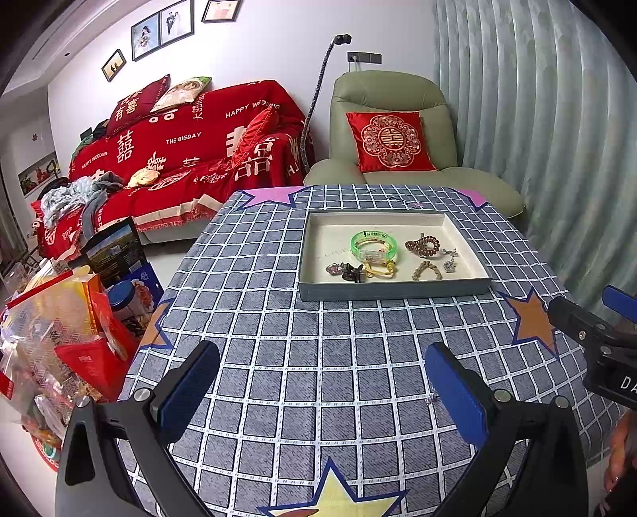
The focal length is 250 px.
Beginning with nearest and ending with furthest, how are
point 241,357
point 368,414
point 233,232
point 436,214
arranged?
point 368,414, point 241,357, point 436,214, point 233,232

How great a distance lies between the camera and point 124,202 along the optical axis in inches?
43.85

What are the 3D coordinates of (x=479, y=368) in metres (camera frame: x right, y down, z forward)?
(0.193, 0.118, 0.237)

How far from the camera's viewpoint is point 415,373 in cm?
24.6

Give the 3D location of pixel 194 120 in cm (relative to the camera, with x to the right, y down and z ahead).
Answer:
(-90.5, -108.2, 133.1)

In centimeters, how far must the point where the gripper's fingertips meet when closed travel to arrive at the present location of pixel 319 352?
15.9

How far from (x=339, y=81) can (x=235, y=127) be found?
74.5 centimetres

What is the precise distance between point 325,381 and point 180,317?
0.754ft

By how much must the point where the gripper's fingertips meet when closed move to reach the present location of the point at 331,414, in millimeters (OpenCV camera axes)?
(10, 109, 88)

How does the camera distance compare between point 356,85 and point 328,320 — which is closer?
point 328,320

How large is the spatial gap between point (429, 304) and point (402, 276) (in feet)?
0.208

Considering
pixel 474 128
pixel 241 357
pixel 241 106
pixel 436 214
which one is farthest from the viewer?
pixel 241 106

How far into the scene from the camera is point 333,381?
248mm

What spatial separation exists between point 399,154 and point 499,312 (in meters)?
1.018

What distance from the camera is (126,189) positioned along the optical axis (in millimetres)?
1278

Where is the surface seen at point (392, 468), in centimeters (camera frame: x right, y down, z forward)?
(6.6, 18.4, 16.8)

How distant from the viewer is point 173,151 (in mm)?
1403

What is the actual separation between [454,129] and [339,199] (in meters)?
1.286

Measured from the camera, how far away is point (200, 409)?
8.57 inches

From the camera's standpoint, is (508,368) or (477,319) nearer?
(508,368)

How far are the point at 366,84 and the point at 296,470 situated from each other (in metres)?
1.611

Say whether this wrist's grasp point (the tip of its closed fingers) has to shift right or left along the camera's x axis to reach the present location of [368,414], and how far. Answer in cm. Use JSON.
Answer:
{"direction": "right", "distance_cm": 4.8}

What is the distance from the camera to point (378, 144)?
1078mm

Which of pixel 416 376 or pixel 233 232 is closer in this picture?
pixel 416 376

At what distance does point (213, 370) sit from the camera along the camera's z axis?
0.317ft

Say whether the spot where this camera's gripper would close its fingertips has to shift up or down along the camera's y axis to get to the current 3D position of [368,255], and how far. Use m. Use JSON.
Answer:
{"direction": "up", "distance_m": 0.060}

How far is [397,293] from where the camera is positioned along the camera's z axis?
1.064ft
